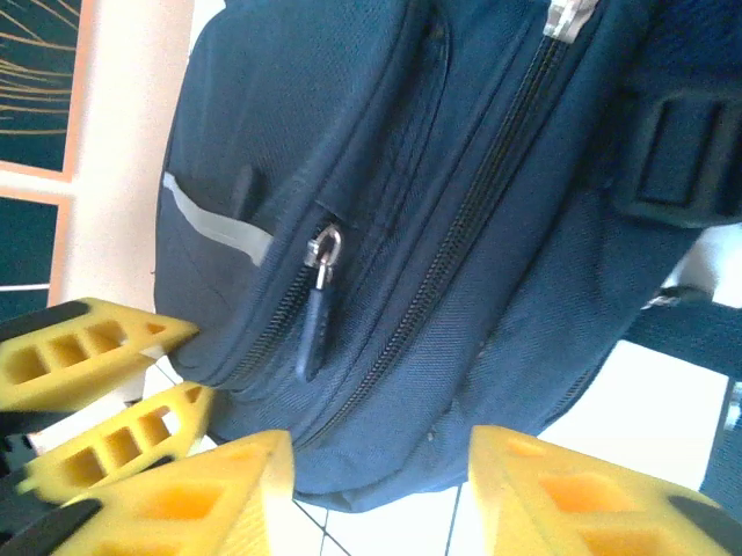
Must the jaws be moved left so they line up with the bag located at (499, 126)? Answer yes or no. No
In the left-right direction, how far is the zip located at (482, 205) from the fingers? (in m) 0.030 metres right
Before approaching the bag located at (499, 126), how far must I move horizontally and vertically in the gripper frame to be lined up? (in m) 0.032 metres right, then 0.055 metres up
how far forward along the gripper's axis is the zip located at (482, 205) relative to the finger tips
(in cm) 5.8 centimetres
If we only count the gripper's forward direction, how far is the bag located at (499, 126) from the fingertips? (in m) 0.061 metres
